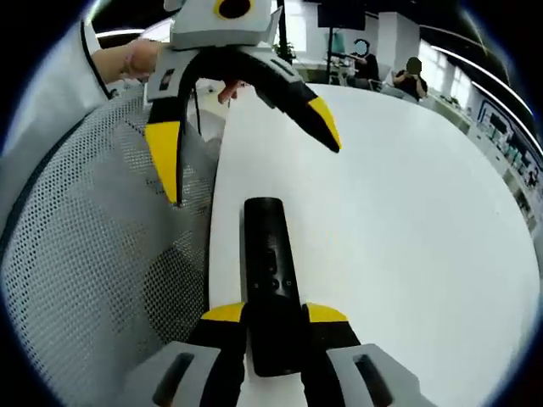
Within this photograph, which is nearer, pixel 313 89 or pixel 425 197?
pixel 425 197

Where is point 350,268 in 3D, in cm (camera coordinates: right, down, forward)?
(7.2, 4.8, 14.8)

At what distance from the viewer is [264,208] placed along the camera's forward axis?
163 mm

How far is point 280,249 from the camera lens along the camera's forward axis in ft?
0.465

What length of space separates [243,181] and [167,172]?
5.40 inches

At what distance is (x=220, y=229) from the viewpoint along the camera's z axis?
0.180 m

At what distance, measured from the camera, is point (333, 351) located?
2.05 inches

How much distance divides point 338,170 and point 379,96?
0.624 meters

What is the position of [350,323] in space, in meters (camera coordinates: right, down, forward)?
(0.065, 0.090, 0.120)

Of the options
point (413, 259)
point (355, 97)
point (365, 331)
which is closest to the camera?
point (365, 331)

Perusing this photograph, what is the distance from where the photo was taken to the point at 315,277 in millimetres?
147

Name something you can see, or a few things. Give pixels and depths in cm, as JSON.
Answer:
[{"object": "white table", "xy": [399, 220], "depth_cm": 17.4}, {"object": "slim black remote control", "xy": [271, 254], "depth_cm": 13.9}]

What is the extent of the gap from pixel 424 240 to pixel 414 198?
67 mm

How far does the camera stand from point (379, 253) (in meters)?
0.154

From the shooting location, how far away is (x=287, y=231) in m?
0.161

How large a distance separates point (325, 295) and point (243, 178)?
0.166 meters

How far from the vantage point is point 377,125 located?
32.2 cm

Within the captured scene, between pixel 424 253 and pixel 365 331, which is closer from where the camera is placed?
pixel 365 331
